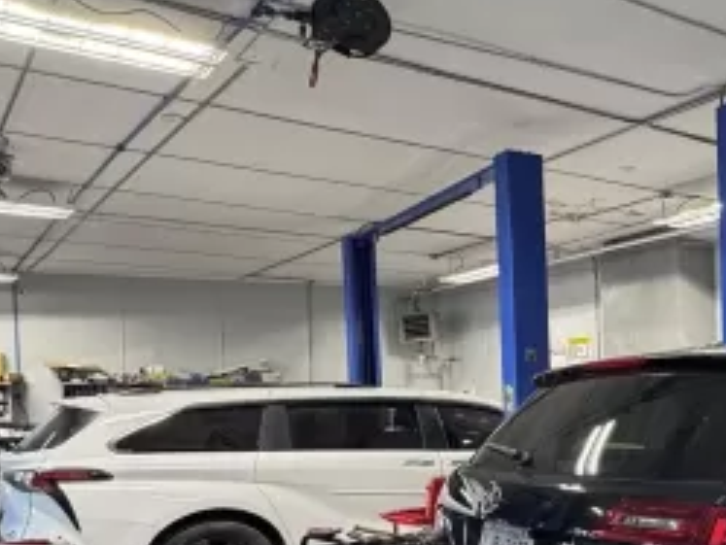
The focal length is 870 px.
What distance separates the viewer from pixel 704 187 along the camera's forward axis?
8.63 meters

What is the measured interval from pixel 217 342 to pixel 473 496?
13060 millimetres

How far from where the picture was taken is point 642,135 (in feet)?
23.1

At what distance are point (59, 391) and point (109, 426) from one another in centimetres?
937

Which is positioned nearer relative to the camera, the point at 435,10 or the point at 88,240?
the point at 435,10

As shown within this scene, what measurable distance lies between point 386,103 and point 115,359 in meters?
9.53

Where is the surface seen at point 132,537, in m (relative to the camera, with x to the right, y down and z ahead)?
(-1.28, 1.56, 5.16)

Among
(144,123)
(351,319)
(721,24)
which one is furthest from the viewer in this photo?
(351,319)

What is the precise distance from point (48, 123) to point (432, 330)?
10.0 meters

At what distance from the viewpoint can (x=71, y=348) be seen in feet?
48.1

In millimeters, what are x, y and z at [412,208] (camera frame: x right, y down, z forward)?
(625, -634, 9593)

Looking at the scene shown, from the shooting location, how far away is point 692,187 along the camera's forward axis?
8657 mm

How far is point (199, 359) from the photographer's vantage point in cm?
1515

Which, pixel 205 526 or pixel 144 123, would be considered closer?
pixel 205 526

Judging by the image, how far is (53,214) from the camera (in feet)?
32.3

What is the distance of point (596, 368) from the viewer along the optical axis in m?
2.51

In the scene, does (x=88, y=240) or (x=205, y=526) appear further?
(x=88, y=240)

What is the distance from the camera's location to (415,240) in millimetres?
11607

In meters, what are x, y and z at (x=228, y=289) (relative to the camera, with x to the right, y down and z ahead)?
(-2.08, 0.41, 15.49)

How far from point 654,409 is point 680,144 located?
220 inches

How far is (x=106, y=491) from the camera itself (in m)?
5.17

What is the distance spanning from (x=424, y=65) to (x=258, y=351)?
33.6ft

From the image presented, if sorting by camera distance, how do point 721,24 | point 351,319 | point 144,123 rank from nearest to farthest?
point 721,24 < point 144,123 < point 351,319
